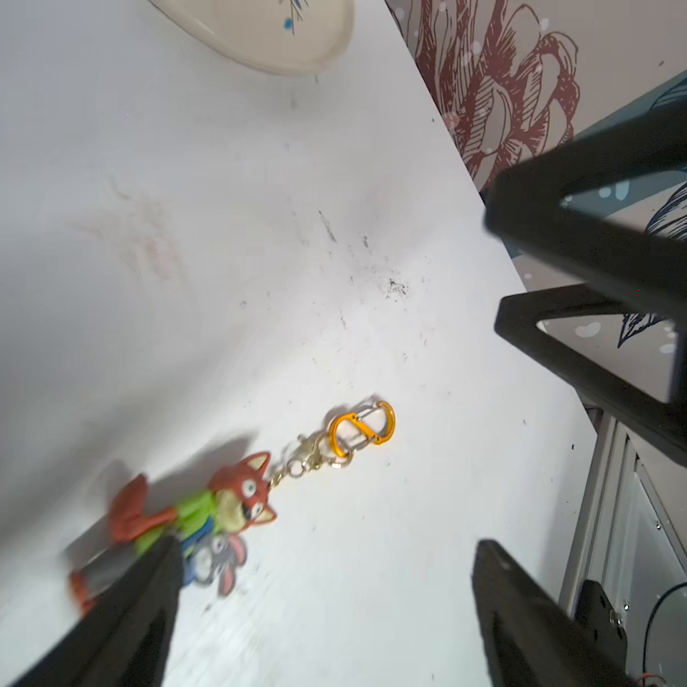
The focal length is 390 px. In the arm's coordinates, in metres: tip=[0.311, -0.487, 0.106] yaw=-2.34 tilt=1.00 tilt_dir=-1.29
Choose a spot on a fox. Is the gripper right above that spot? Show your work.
Fox: pixel (229, 505)
Where the gripper would land: (211, 529)
Offset right in the picture ≈ 0.005 m
Offset up in the picture ≈ 0.008 m
Picture right, in the arm's axes = (cos(yaw), sin(yaw)) = (cos(-2.34), sin(-2.34)) = (-0.696, -0.718)
Picture up, in the arm's axes = (-sin(yaw), cos(yaw)) = (0.718, -0.696)
Move = offset right * picture right + offset up * picture up = 0.005 * (-0.696, -0.718) + 0.008 * (0.718, -0.696) = (0.002, -0.009) m
Goal = tip + move = (0.311, -0.487) + (0.002, -0.009) = (0.313, -0.496) m
Length of the move = sqrt(0.002^2 + (-0.009)^2) = 0.009 m
Lined up (within 0.02 m)? 0.009 < 0.02, so yes
